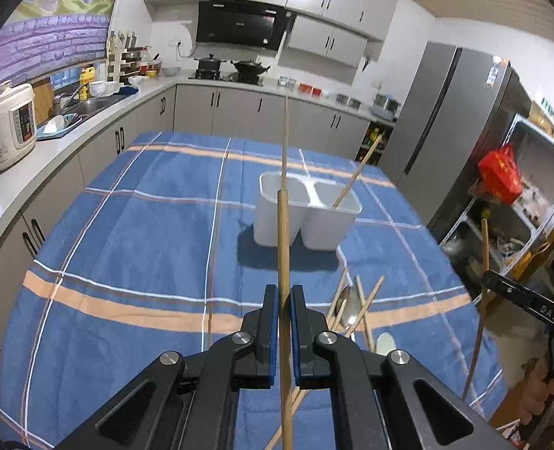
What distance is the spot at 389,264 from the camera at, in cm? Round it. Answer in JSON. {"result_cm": 40}
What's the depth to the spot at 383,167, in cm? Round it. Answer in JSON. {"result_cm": 199}
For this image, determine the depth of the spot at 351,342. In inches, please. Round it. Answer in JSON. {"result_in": 3}
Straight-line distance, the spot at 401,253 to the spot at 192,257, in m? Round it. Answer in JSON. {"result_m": 0.40}
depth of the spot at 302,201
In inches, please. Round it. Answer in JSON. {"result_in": 14}
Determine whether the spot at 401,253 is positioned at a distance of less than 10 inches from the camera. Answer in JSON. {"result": false}
